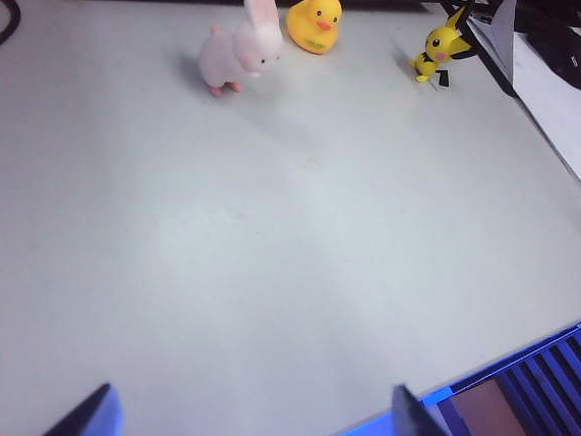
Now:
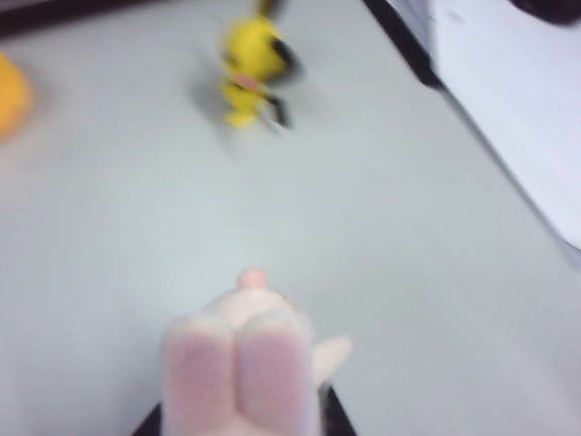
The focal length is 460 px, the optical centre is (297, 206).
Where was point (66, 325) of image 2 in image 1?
[371, 132]
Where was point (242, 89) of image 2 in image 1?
[432, 61]
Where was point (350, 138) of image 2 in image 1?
[472, 104]
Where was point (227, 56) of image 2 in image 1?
[432, 41]
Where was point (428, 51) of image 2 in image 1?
[508, 77]
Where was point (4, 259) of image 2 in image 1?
[340, 100]
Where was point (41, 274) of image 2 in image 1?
[356, 111]
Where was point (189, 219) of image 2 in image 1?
[408, 112]
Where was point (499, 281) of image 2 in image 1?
[547, 182]
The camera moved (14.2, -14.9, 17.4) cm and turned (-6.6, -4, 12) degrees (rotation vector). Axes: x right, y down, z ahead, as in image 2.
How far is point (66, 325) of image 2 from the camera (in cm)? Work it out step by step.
In image 1: (371, 132)
Lens distortion: small
Corrected for the turn = (371, 132) rotated by (6.6, 4, -12) degrees = (383, 57)
Disparity in x = 383 - 66 = 317 px
Pixels from centre = 383 - 297 = 86 px
Depth = (focal length * move right - pixels from centre * move ahead) / disparity = (460 * 14.2 - 86 * 17.4) / 317 = (6532 - 1496.4) / 317 = 5035.6 / 317 = 15.9 cm
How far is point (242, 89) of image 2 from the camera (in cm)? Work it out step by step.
In image 1: (432, 61)
Lens distortion: small
Corrected for the turn = (432, 61) rotated by (6.6, 4, -12) degrees = (433, -34)
Disparity in x = 433 - 242 = 191 px
Pixels from centre = 433 - 297 = 136 px
Depth = (focal length * move right - pixels from centre * move ahead) / disparity = (460 * 14.2 - 136 * 17.4) / 191 = (6532 - 2366.4) / 191 = 4165.6 / 191 = 21.8 cm
